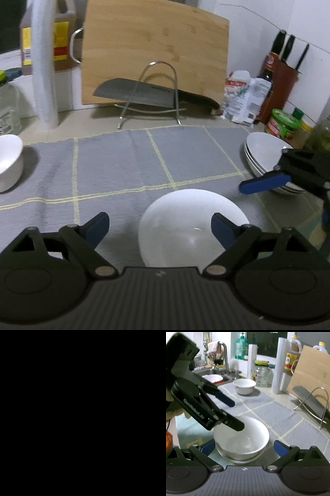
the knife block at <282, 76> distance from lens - 45.9 cm
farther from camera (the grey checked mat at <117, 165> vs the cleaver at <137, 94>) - The cleaver
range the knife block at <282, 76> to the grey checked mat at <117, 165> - 54.3 cm
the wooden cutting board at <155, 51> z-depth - 35.0 cm
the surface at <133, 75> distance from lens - 35.5 cm
